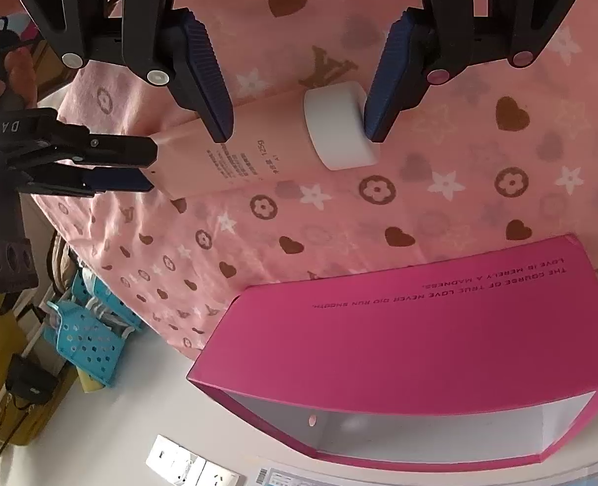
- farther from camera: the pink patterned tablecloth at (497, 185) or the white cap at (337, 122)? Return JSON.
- {"answer": "pink patterned tablecloth"}
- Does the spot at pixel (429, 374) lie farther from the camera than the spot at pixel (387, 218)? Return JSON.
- {"answer": false}
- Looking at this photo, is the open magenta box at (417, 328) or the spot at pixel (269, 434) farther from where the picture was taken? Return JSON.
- {"answer": "spot at pixel (269, 434)"}
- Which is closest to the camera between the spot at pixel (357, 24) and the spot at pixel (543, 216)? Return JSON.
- {"answer": "spot at pixel (357, 24)"}
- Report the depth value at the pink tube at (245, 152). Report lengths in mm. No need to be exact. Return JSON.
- {"answer_mm": 143}
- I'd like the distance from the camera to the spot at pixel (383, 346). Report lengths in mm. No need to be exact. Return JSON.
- {"answer_mm": 165}
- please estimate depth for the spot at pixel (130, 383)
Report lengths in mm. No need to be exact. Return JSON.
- {"answer_mm": 699}
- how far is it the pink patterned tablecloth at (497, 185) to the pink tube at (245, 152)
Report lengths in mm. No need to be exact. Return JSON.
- {"answer_mm": 136}
